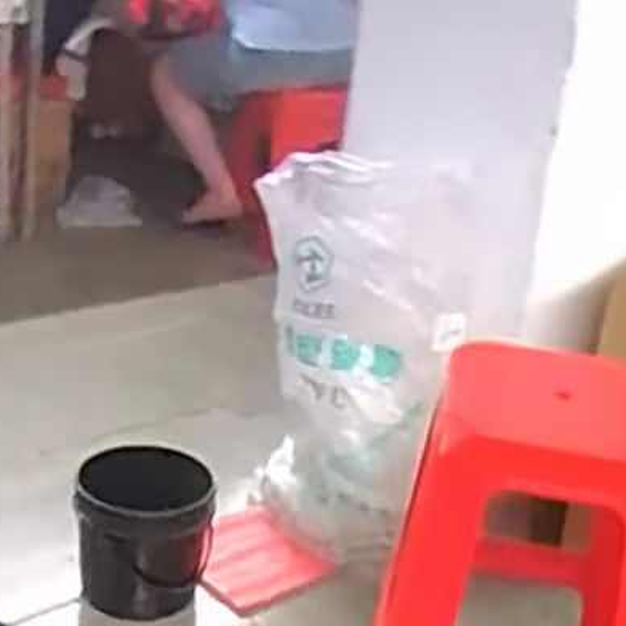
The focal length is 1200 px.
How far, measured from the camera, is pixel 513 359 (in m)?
1.471

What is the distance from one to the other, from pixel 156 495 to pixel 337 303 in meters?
0.368

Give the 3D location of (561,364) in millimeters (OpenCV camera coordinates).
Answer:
(297, 61, 1458)

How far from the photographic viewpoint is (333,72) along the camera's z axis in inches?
110.94

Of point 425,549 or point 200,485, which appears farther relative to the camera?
point 200,485

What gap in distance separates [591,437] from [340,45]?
63.60 inches

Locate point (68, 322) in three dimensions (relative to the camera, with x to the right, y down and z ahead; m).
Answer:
(-0.541, 0.021, 2.632)

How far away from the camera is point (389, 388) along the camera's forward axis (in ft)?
5.563

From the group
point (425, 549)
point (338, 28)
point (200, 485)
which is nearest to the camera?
point (425, 549)

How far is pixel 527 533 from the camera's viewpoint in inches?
65.20

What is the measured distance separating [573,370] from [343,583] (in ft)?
1.582

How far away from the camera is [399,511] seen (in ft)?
5.678

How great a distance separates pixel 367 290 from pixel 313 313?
11.1 centimetres

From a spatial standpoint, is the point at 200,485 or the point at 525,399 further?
the point at 200,485

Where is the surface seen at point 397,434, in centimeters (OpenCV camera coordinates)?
(11.8, 17.0, 168.7)

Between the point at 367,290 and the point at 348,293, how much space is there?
33 mm

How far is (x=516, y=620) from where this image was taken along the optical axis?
5.695 ft

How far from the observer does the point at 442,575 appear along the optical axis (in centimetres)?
140.5

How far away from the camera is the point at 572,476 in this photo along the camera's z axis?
1.285m

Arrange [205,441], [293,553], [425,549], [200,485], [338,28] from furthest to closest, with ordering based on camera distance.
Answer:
[338,28] > [205,441] > [293,553] > [200,485] > [425,549]

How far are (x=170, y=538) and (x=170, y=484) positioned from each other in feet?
0.239

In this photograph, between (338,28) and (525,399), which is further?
(338,28)

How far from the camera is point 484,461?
1.318 metres
